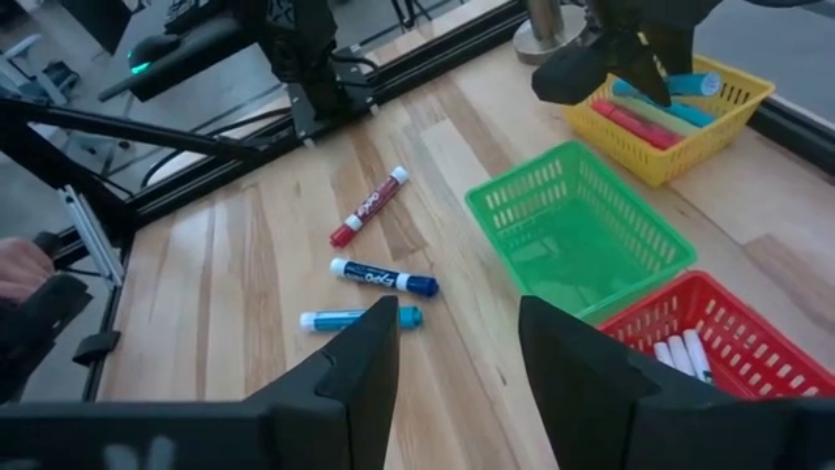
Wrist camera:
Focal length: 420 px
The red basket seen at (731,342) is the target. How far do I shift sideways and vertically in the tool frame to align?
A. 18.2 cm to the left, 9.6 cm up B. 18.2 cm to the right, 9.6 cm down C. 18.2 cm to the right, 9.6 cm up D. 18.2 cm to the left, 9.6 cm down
B.
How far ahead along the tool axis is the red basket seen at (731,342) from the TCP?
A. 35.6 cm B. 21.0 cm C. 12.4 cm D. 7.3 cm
C.
